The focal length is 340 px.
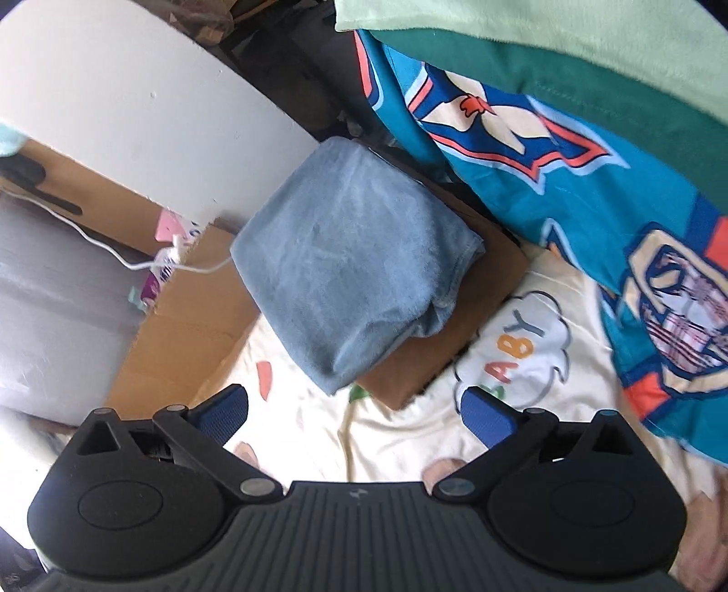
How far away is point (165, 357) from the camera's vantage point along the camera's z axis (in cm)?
65.6

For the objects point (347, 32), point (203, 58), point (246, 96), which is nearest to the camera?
point (203, 58)

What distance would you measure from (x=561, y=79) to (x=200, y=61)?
1.493ft

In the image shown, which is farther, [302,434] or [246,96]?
[302,434]

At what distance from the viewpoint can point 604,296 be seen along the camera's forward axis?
32.2 centimetres

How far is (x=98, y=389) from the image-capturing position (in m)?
0.65

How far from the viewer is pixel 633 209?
179mm

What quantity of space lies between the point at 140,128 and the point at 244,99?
0.16 meters

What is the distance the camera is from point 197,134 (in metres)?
0.41

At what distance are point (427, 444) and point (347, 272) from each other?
0.24 metres

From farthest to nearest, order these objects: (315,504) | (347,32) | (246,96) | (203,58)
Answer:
(347,32), (246,96), (203,58), (315,504)

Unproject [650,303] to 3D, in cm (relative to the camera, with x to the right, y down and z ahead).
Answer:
(30.1, -0.7, 25.8)

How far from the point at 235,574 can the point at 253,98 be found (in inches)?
21.44

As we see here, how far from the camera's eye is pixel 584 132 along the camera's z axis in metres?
0.16

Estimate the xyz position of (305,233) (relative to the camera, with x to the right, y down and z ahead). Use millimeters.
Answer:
(-74, -99, 424)

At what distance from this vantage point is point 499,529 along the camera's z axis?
1.72 inches

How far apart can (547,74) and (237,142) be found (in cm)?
46.0

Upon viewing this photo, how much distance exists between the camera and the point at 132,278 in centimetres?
72.5

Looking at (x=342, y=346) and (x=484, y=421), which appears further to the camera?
(x=342, y=346)

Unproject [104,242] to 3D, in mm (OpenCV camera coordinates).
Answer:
(-687, -180, 689)

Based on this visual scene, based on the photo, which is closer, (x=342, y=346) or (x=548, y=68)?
(x=548, y=68)

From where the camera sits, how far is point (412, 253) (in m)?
0.34

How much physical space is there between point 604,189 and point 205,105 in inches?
19.47
